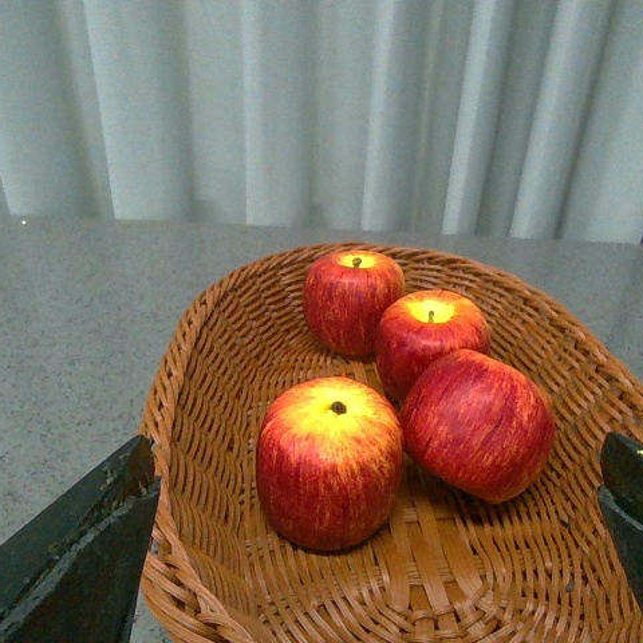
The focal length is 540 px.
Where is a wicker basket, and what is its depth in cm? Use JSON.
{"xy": [458, 568], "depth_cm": 23.6}
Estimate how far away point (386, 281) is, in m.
0.345
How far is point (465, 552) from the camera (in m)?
0.242
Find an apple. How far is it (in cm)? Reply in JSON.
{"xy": [330, 441], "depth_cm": 22.1}
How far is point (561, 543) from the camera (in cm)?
24.7
